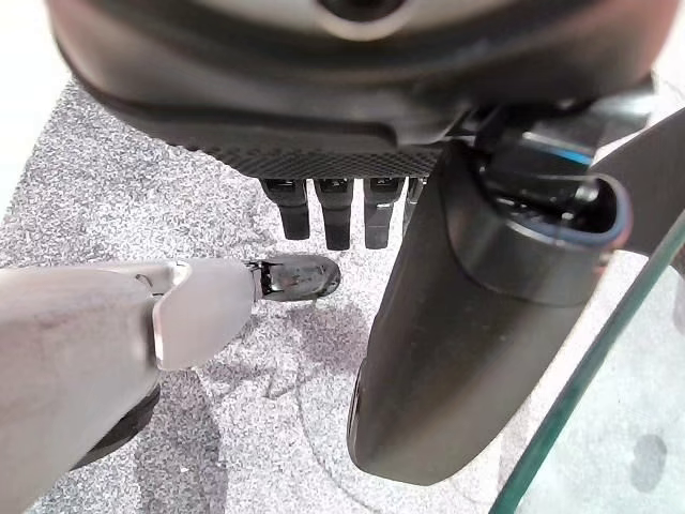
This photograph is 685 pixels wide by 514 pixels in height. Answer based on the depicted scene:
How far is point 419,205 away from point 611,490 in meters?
0.760

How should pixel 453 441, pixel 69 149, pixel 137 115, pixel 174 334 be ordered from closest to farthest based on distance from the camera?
1. pixel 137 115
2. pixel 453 441
3. pixel 174 334
4. pixel 69 149

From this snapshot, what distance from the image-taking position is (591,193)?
0.054 m

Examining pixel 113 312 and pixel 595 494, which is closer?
pixel 113 312

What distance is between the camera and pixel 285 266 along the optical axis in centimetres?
47.2

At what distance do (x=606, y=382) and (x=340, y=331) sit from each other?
1.577 feet

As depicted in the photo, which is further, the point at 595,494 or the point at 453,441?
the point at 595,494

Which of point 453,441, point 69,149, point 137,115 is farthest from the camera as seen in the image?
point 69,149

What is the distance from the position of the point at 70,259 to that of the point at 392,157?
0.556 metres

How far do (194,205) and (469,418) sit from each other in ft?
1.681

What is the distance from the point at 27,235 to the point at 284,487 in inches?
20.15

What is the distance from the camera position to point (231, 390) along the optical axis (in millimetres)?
480

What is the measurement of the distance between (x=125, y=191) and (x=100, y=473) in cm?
39.7

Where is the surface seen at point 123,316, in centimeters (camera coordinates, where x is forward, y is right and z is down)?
(13.4, -9.7, 1.9)

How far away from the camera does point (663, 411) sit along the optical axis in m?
0.591

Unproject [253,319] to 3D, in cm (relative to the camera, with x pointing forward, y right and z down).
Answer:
(49.2, -15.8, 7.4)

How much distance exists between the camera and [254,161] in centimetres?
9.1

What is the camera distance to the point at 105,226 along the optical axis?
467 millimetres

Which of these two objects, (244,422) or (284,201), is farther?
(244,422)

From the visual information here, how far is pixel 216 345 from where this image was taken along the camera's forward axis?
226mm

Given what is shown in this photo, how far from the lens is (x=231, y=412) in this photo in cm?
47.8

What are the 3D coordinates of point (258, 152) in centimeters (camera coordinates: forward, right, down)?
(8.1, -2.5, -2.9)

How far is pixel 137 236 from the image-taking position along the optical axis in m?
0.472
